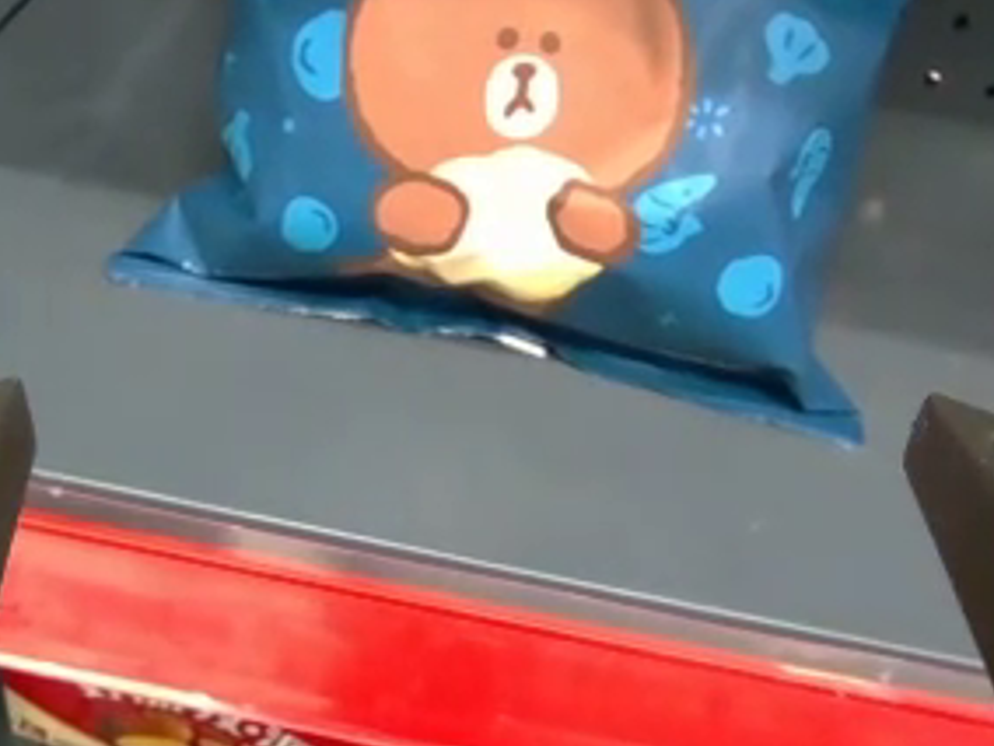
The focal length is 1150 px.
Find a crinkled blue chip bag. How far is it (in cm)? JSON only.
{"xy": [568, 15], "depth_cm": 26.8}
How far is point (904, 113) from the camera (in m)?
0.477
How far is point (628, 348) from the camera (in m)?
0.318
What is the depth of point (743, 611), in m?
0.266
